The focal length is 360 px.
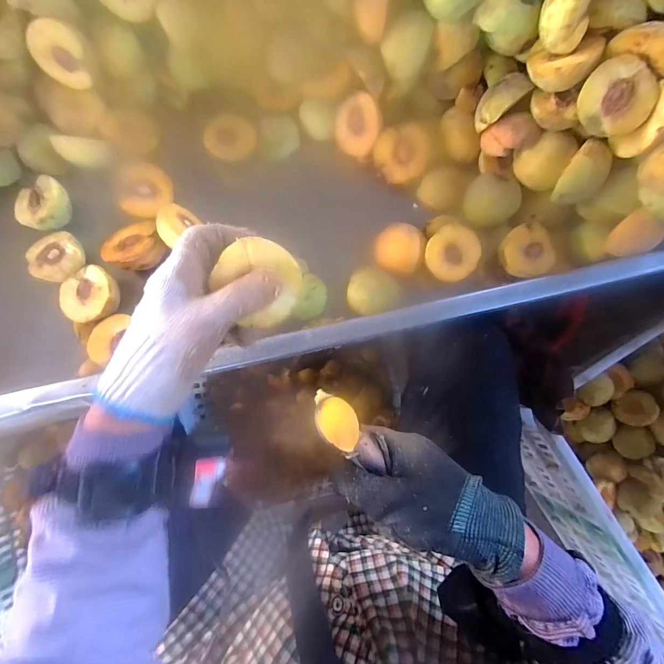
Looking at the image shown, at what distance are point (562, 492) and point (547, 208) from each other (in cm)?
50.2

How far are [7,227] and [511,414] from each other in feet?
2.21

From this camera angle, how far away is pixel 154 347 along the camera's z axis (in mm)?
220

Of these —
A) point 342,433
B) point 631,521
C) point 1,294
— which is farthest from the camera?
point 631,521

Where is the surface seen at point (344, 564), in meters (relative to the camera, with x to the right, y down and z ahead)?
(0.013, 0.222, 0.342)

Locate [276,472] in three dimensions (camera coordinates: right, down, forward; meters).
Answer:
(-0.094, 0.240, 0.613)

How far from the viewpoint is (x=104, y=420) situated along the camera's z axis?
22.0 cm

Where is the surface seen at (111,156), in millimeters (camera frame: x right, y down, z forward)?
(-273, -218, 448)

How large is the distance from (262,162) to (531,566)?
47.5 centimetres

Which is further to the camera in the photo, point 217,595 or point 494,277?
point 494,277

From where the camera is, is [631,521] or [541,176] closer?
[541,176]

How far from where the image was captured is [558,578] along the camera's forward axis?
221 mm

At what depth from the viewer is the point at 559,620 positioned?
21.4cm

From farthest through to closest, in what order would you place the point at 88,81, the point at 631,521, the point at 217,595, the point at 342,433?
the point at 631,521
the point at 88,81
the point at 217,595
the point at 342,433

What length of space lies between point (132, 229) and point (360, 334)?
29.6 cm

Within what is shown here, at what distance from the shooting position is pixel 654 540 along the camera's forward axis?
0.58 m

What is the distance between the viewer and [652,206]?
34.0 cm

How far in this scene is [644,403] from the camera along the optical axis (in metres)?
0.55

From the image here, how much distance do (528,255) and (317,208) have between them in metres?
0.27

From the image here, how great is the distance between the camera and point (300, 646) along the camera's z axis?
0.30 metres

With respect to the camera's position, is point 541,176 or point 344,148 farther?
point 344,148

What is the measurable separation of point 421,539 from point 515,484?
0.731ft

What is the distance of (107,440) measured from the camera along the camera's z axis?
0.22m
